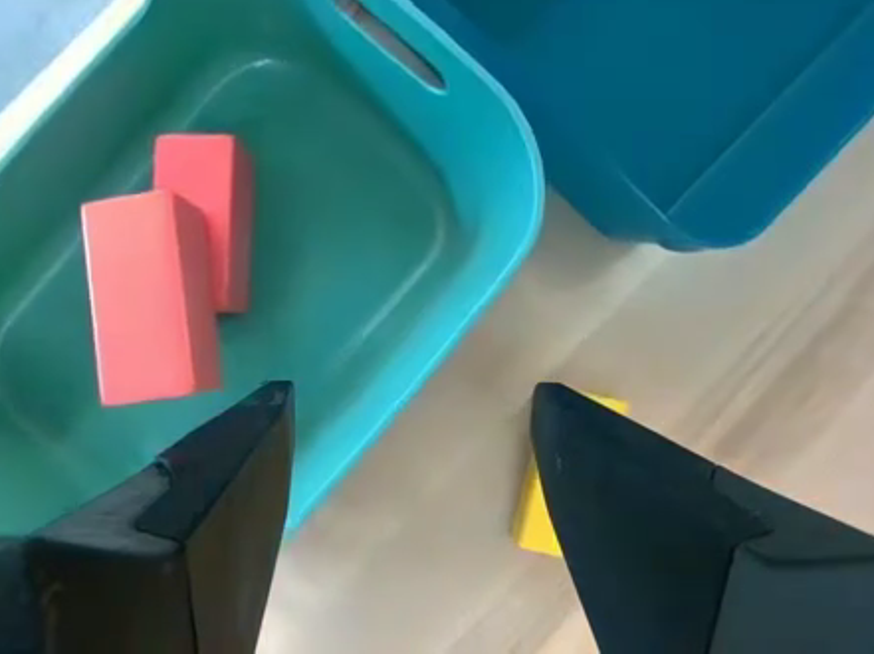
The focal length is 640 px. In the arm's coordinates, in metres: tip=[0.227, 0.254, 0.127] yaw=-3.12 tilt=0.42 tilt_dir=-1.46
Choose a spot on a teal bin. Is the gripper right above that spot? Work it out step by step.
Teal bin: at (492, 139)
Where the gripper would land: (416, 391)
Offset right in the picture ≈ 0.024 m
Offset up in the picture ≈ 0.072 m
Picture right, in the arm's axes = (cos(yaw), sin(yaw)) = (cos(-3.12), sin(-3.12)) = (-1.000, -0.022)
Picture up, in the arm's axes = (-sin(yaw), cos(yaw)) = (0.022, -1.000)
Move = offset right * picture right + offset up * picture up = 0.024 * (-1.000, -0.022) + 0.072 * (0.022, -1.000) = (-0.022, -0.073) m
New position = tip + move = (0.227, 0.254) + (-0.022, -0.073) = (0.205, 0.181) m
Length of the move = sqrt((-0.022)^2 + (-0.073)^2) = 0.076 m
Lined up (within 0.02 m)? 0.076 >= 0.02, so no
